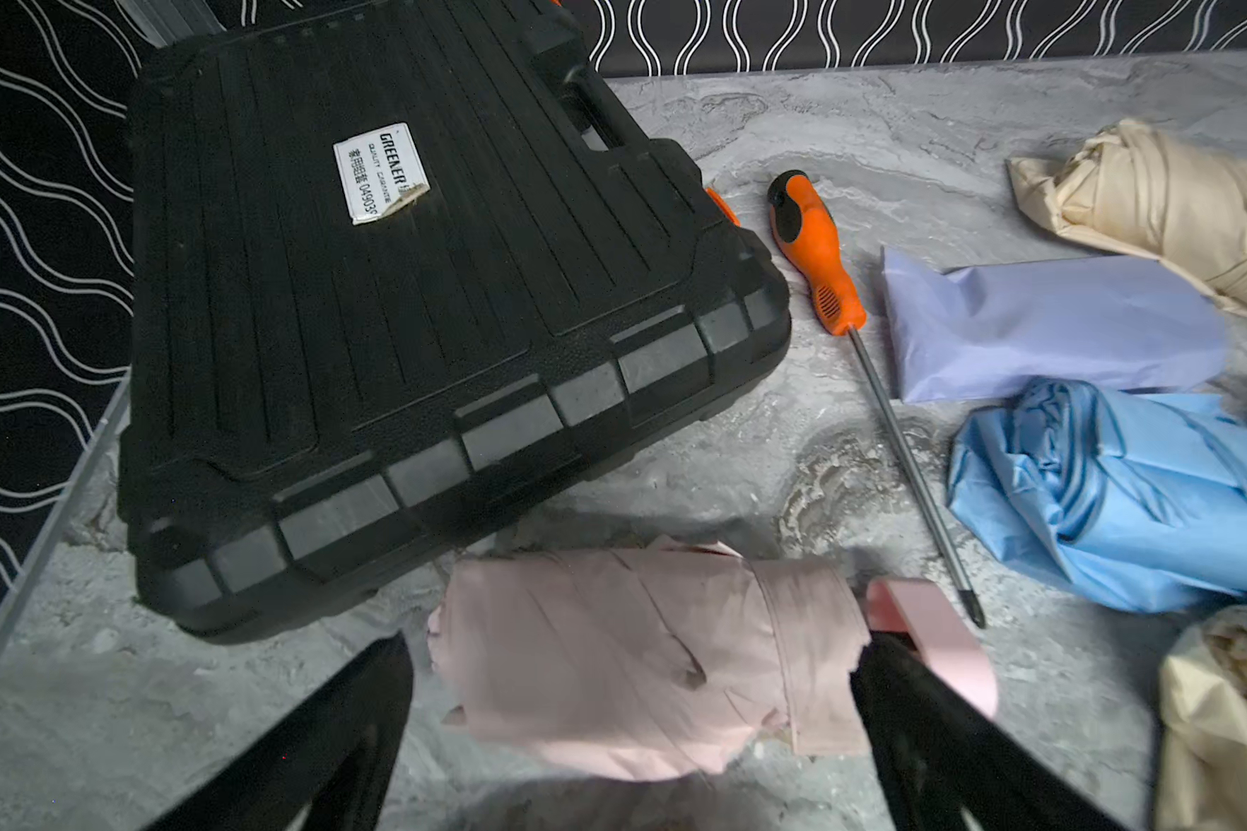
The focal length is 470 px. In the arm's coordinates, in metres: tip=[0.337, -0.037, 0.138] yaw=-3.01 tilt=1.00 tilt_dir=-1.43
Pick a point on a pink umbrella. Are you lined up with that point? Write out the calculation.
Pink umbrella: at (646, 661)
Where the gripper would land if lowered straight down: (641, 681)
Gap right in the image ≈ 0.001 m
Gap up in the image ≈ 0.006 m
Image right, in the arm's axes = (cos(yaw), sin(yaw)) = (cos(-3.01), sin(-3.01)) = (-0.991, -0.131)
Image up, in the arm's axes = (-sin(yaw), cos(yaw)) = (0.131, -0.991)
Move = gap right × image right + gap up × image up = 0.001 × (-0.991, -0.131) + 0.006 × (0.131, -0.991) = (0.000, -0.006) m
New position = tip + move = (0.337, -0.037) + (0.000, -0.006) = (0.337, -0.043) m
Distance to move = √(0.000² + (-0.006)²) = 0.006 m
Lined up (within 0.02 m)? 0.006 < 0.02, so yes
